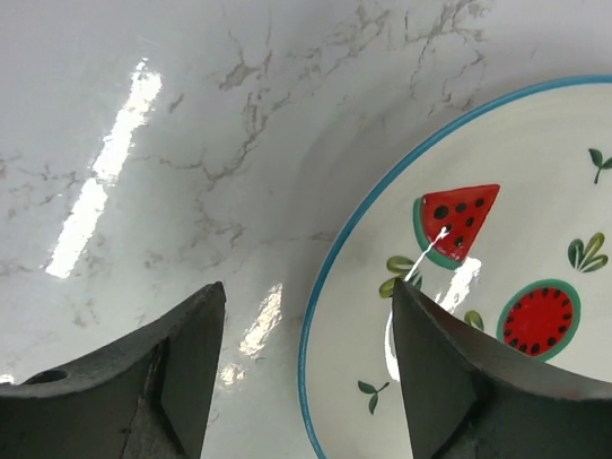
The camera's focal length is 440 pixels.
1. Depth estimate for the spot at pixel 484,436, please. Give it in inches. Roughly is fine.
3
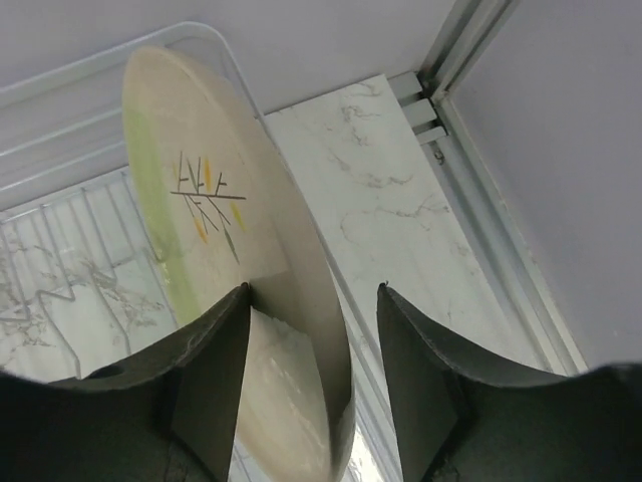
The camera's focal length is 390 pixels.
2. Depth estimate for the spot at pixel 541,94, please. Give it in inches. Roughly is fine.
11
